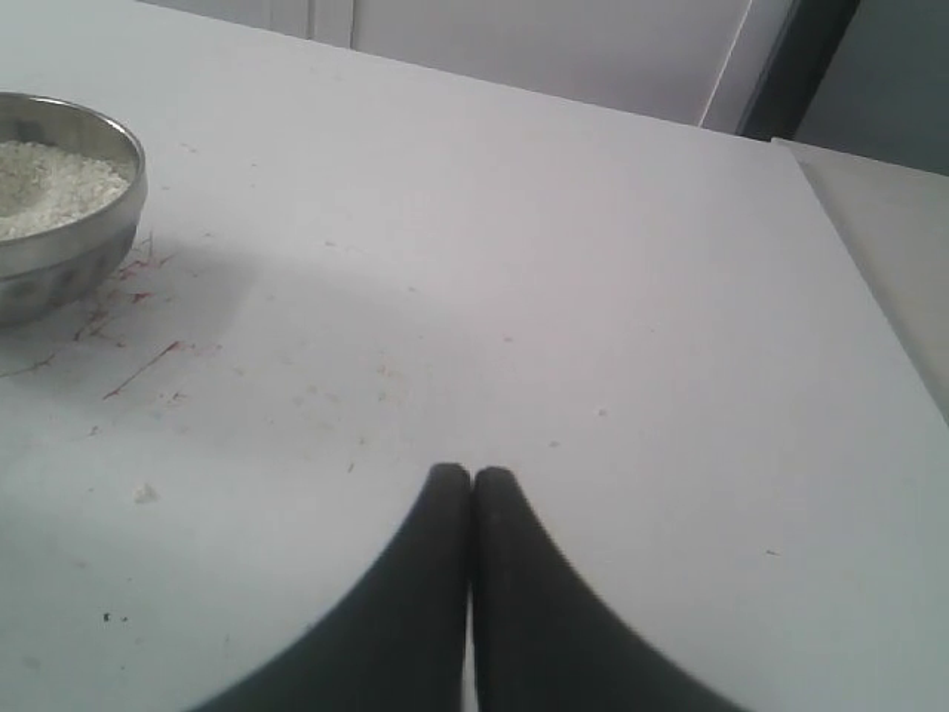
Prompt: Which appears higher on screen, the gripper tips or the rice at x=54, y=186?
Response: the rice at x=54, y=186

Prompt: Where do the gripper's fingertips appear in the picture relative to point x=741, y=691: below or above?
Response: above

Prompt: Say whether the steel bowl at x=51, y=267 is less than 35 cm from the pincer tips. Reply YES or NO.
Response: YES

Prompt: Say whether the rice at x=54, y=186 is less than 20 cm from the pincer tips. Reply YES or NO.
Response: NO

